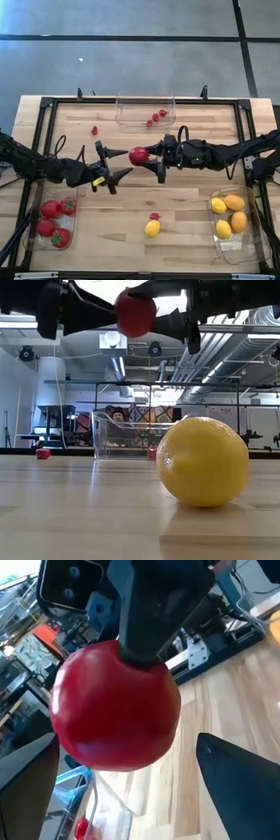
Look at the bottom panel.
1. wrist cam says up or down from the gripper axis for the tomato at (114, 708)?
Go up.
